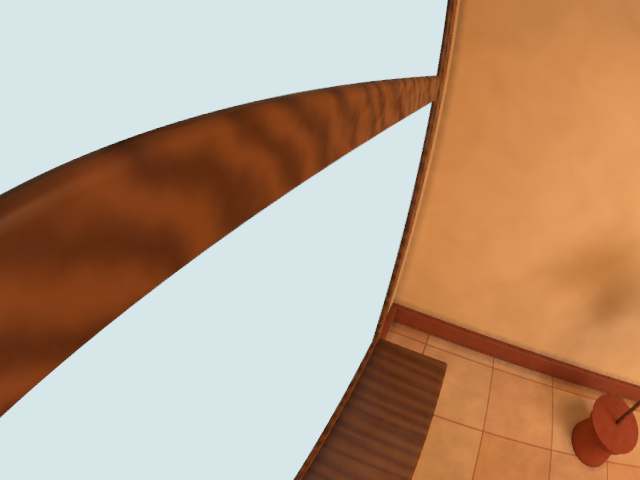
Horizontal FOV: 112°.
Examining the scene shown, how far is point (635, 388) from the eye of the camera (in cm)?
157.4

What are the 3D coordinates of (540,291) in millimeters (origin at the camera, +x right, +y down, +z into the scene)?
(1431, 334, 1776)

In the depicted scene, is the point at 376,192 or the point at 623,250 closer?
the point at 376,192

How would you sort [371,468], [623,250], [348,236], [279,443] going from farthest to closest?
[623,250], [371,468], [279,443], [348,236]

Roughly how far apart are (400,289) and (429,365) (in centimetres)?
122.8

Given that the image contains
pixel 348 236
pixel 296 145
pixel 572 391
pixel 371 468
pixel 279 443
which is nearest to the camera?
pixel 296 145

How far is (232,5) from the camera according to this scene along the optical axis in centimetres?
10.4

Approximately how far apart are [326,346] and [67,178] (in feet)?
1.399

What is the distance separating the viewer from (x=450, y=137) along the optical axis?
1649mm

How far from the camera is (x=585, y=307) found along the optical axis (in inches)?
64.84

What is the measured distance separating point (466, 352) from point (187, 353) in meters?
2.450

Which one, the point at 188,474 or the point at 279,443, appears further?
the point at 279,443

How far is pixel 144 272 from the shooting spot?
0.346ft

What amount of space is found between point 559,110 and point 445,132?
2.167ft

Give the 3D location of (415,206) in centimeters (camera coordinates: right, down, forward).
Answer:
(24.6, -8.6, 81.7)

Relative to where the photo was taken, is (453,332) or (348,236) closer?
(348,236)

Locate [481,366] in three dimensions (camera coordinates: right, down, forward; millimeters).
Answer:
(1173, 919, 2060)

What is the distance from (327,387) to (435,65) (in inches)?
26.77

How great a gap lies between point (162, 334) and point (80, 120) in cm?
10.0

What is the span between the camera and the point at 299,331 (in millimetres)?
316

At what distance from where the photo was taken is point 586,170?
133.4 cm

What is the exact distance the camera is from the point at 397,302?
2.365 m

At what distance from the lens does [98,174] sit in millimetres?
78
